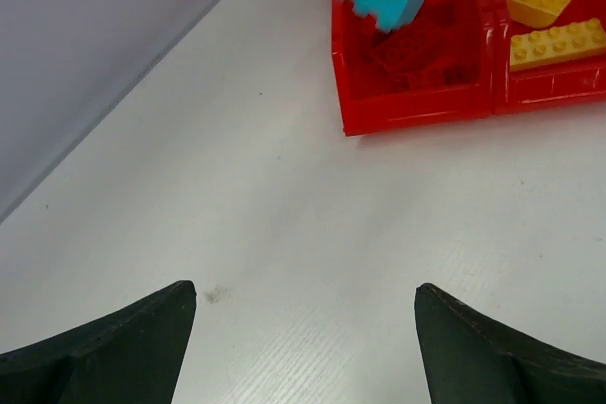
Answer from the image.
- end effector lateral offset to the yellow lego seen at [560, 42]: 0.22 metres to the right
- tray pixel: [420, 109]
